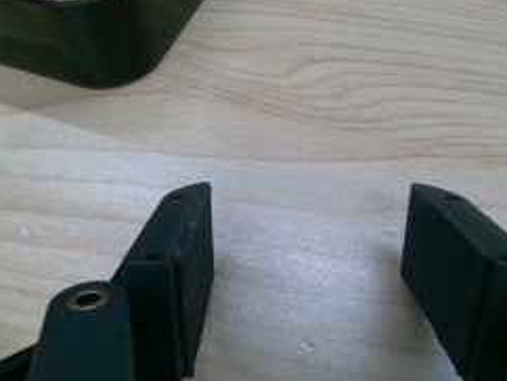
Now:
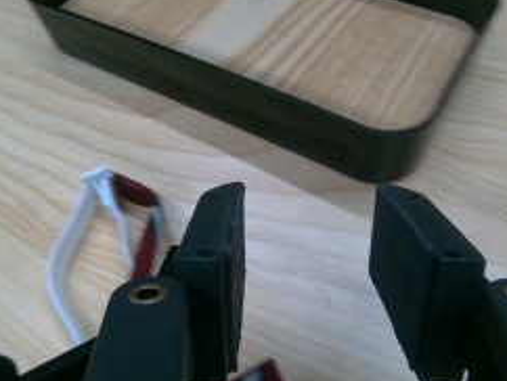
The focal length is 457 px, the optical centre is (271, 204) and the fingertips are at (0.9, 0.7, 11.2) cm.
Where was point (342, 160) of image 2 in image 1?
[64, 65]
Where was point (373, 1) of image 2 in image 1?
out of view
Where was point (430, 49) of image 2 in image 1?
out of view
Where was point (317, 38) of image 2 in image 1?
out of view
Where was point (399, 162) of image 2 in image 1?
[131, 58]
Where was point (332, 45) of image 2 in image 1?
out of view
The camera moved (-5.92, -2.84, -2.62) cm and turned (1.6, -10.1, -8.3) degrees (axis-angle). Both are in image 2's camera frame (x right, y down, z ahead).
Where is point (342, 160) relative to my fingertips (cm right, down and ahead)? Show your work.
In image 1: (64, 65)
Lens distortion: small
With the camera's turn undone = (64, 65) rotated by (-1.6, 10.1, 8.3) degrees = (175, 65)
Parallax in x = 175 - 342 = -167 px
Pixels from centre = 175 - 271 = -96 px
Depth = (focal length * move right - pixels from centre * move ahead) / parallax = (457 * (-5.92) - (-96) * (-2.62)) / (-167) = (-2705.44 - 251.52) / (-167) = -2956.96 / (-167) = 17.7 cm
Right of the camera = (x - centre x) * depth / focal length = (342 - 271) * 17.7 / 457 = 2.7 cm
Down from the camera = (y - centre y) * depth / focal length = (160 - 204) * 17.7 / 457 = -1.7 cm
From the fingertips = (right, down, depth) - fingertips = (2.7, -1.7, 17.7) - (0.9, 0.7, 11.2) = (1.8, -2.4, 6.5) cm
Between the fingers? no
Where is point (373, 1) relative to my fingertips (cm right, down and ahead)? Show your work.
In image 1: out of view, so can't triangulate
Depth by eye ≈ 21.4 cm
Right of the camera = (x - centre x) * depth / focal length = (373 - 271) * 21.4 / 457 = 4.8 cm
Down from the camera = (y - centre y) * depth / focal length = (1 - 204) * 21.4 / 457 = -9.5 cm
From the fingertips = (right, down, depth) - fingertips = (4.8, -9.5, 21.4) - (0.9, 0.7, 11.2) = (3.9, -10.2, 10.2) cm
Between the fingers? no
